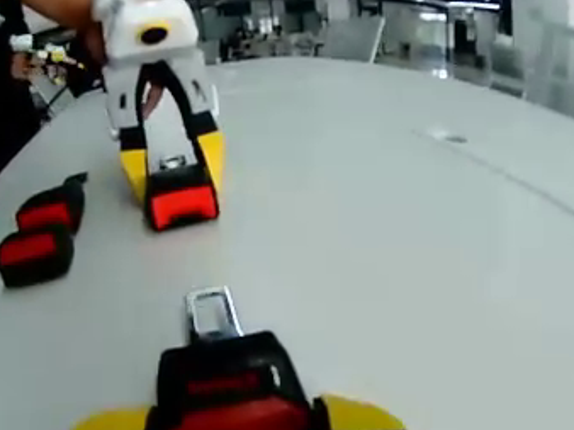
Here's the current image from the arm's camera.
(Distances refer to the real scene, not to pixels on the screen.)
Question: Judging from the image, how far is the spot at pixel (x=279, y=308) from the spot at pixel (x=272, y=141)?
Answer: Approximately 0.276 m

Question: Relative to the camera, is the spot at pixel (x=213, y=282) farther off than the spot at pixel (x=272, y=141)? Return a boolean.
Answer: False

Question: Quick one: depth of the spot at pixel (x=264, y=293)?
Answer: Approximately 0.186 m

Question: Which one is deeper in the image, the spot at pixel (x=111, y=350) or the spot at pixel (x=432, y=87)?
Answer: The spot at pixel (x=432, y=87)

